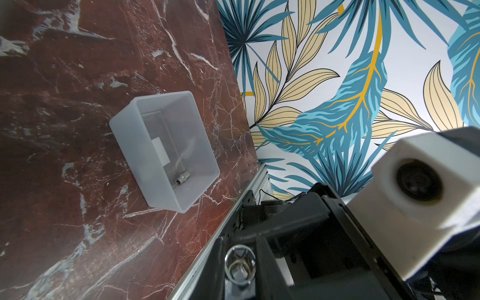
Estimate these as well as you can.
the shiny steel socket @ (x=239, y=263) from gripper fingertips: 2.3 centimeters
